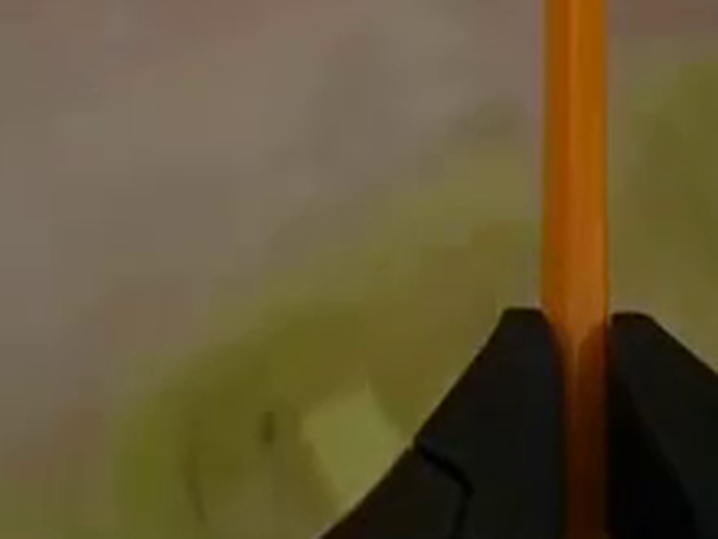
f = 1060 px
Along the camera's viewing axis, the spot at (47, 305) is 19.9 centimetres out.
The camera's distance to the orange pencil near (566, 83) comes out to 10.4 centimetres.
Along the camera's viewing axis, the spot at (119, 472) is 20.3 centimetres out.
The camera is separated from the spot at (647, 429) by 7.6 centimetres.
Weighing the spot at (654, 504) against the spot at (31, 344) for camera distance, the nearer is the spot at (654, 504).
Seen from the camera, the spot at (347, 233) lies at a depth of 20.9 centimetres.
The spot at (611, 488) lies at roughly 8.3 centimetres from the camera.
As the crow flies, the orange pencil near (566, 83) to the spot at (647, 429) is 4.1 centimetres.
